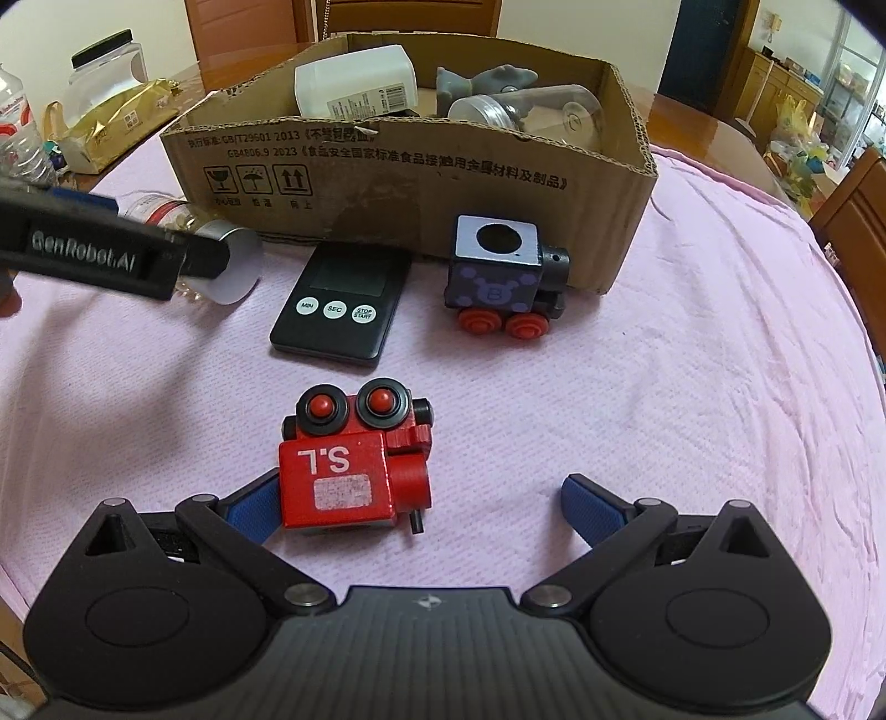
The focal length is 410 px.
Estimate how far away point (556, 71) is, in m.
0.279
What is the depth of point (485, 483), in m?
0.152
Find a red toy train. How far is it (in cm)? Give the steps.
Position in the image: (352, 453)
Endpoints: (279, 452), (428, 456)
Size in the image = sqrt((428 - 279)^2 + (456 - 452)^2) = 149 px
Real size: about 4.9 cm
Depth = focal length * real size / size in the image = 410 * 4.9 / 149 = 13.5 cm
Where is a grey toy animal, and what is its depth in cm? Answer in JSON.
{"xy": [503, 78], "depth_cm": 22.6}
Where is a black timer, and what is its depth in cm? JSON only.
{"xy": [339, 308], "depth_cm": 18.2}
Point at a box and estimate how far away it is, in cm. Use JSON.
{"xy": [395, 181], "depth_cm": 16.8}
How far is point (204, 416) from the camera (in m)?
0.163
